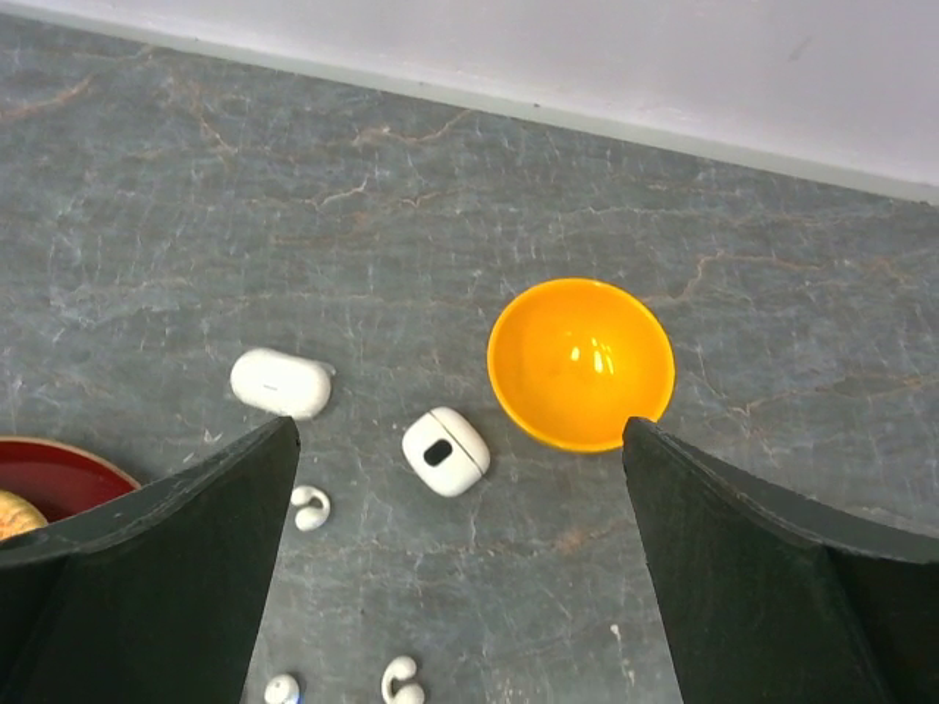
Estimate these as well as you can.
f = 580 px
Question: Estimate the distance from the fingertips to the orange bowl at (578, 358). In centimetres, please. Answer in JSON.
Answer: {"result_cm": 24.5}

